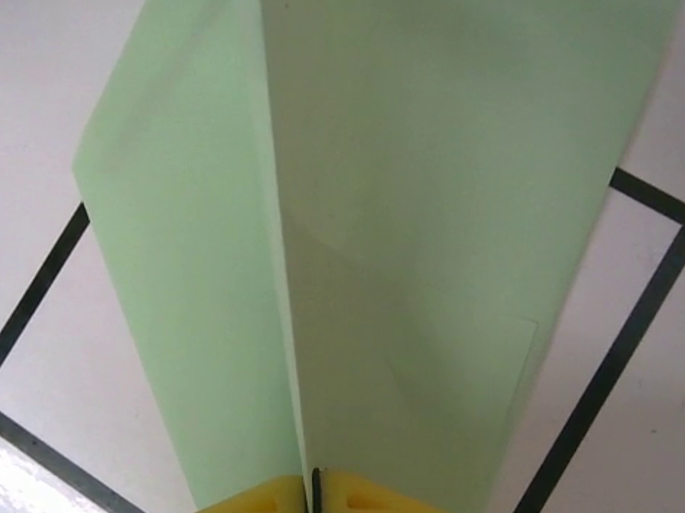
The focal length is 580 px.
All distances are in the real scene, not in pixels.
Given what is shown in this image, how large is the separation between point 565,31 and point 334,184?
0.168ft

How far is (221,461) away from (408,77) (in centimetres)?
7.9

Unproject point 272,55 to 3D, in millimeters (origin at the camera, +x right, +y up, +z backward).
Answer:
(-14, 39, -113)

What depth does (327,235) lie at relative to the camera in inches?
4.21

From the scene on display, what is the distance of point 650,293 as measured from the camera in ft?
0.346

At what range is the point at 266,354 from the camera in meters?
0.104

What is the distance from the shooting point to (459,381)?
10.2 cm

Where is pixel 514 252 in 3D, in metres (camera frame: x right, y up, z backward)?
(0.031, 0.000, -0.106)

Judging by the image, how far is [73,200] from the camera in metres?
0.111

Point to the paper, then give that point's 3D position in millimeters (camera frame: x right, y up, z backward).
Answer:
(418, 232), at (14, 4, -106)

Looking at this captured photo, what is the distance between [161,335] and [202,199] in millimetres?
27

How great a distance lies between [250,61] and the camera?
0.113 metres

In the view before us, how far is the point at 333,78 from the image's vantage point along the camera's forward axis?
111 millimetres

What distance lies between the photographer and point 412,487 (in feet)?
0.327

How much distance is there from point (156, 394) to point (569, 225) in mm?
82
